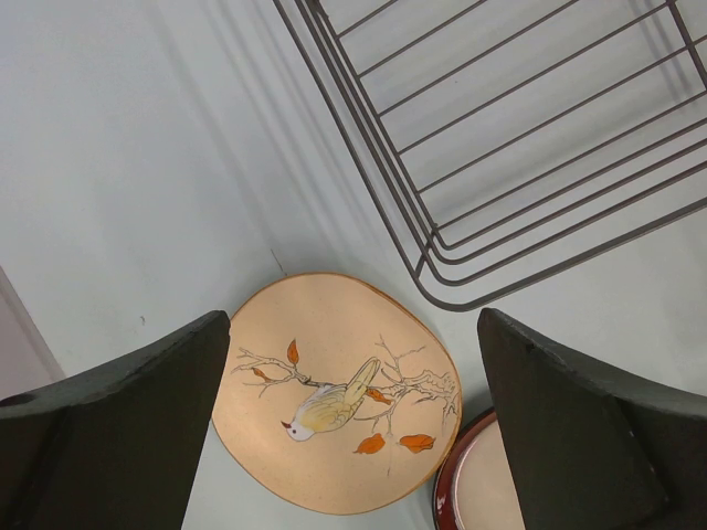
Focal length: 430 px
Lateral offset, tool tip to the beige floral-patterned plate @ (337, 409)?
left by 0.014 m

Please report the distance between the lens and the beige floral-patterned plate @ (337, 409).
A: 0.950 m
B: 0.360 m
C: 0.585 m
B

